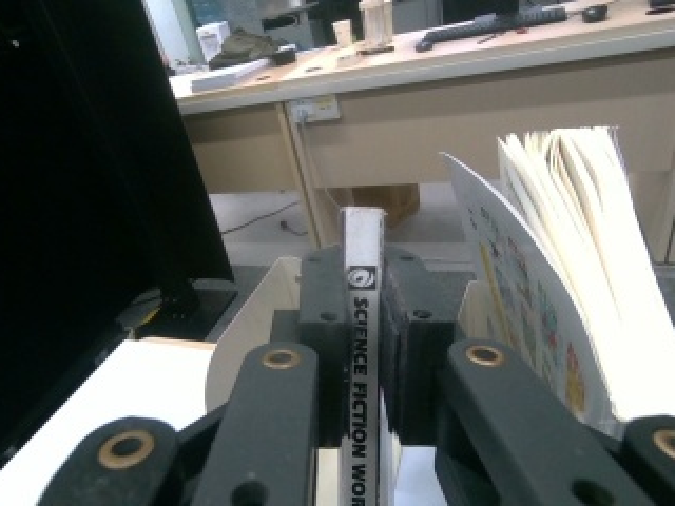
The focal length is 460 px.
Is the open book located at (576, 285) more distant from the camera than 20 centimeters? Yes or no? No.
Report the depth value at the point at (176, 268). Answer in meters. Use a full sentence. The point at (176, 268) sits 1.651 meters from the camera.
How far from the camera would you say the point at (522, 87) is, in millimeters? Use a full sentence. In this image, the depth of the point at (522, 87) is roughly 1332 millimeters.
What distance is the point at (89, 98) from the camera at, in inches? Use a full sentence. Seen from the camera, the point at (89, 98) lies at a depth of 51.0 inches.
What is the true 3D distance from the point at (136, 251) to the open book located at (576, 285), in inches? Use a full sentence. Taking depth into account, the point at (136, 251) and the open book located at (576, 285) are 68.2 inches apart.
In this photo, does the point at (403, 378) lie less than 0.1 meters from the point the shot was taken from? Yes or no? Yes.
